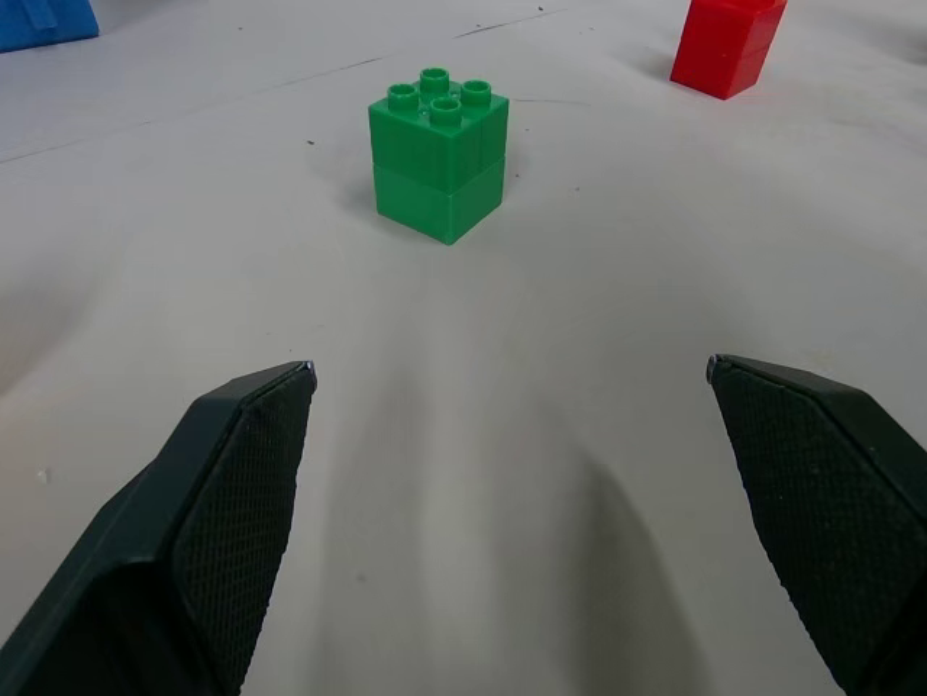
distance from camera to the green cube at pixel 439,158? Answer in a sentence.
The distance from the camera to the green cube at pixel 439,158 is 16.3 cm.
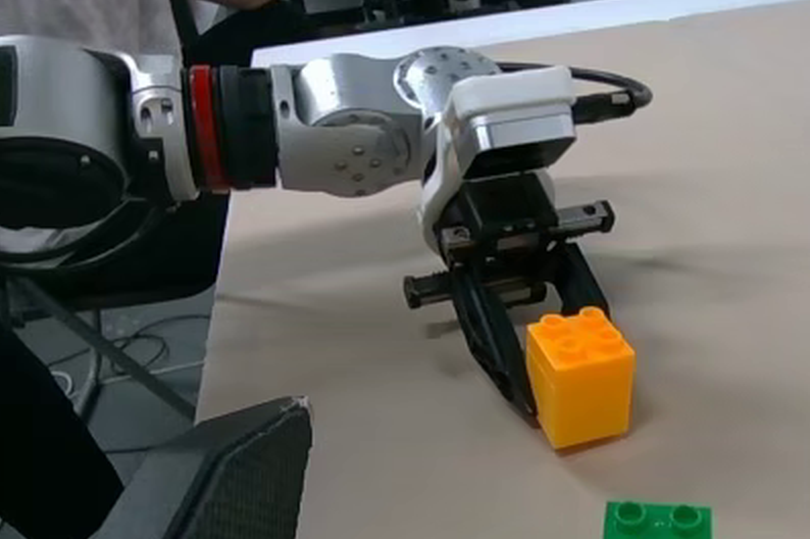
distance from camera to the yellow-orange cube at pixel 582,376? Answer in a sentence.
The distance from the camera to the yellow-orange cube at pixel 582,376 is 28.6 cm.
